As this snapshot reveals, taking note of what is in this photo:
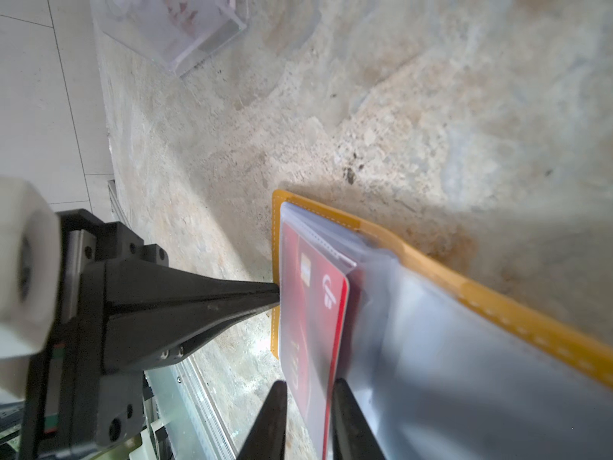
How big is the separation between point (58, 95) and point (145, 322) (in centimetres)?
57.5

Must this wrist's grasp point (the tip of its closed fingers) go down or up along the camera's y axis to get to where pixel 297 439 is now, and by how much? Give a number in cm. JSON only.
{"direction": "down", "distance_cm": 8.1}

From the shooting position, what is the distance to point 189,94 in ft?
0.660

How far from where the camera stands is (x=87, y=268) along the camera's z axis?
0.115 m

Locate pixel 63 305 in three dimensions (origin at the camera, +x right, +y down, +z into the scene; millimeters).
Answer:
(-103, 30, 107)

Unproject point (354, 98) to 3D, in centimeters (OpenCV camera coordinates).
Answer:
(1.8, -4.5, 9.9)

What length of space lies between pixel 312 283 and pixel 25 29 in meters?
0.613

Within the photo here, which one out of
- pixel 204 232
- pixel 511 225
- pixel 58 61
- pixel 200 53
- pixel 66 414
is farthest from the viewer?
pixel 58 61

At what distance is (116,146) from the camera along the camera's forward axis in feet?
1.452

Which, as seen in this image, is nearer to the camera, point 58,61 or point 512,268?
point 512,268

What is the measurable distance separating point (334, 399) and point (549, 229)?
0.073m

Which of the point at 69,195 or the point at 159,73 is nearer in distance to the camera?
the point at 159,73

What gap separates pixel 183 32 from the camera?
0.159 metres

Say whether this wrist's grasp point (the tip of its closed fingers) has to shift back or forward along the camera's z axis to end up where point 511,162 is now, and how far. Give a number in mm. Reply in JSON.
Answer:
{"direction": "back", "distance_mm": 23}

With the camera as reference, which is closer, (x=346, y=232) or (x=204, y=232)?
(x=346, y=232)

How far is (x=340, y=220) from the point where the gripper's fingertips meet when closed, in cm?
6.4

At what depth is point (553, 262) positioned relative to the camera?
64 mm

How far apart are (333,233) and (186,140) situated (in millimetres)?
179

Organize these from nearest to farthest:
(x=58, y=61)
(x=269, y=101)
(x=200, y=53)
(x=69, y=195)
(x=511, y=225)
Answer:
1. (x=511, y=225)
2. (x=269, y=101)
3. (x=200, y=53)
4. (x=58, y=61)
5. (x=69, y=195)

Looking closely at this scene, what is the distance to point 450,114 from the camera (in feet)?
0.251

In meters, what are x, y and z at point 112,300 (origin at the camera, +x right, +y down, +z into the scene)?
(-0.083, 0.028, 0.108)

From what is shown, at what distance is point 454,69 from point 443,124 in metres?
0.013

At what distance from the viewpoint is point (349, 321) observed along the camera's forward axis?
0.087 m

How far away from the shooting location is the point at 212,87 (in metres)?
0.174

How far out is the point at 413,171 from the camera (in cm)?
8.7

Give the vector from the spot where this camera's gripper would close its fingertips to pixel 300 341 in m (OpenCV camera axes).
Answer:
(-0.001, -0.011, 0.020)

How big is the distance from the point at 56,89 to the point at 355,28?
605mm
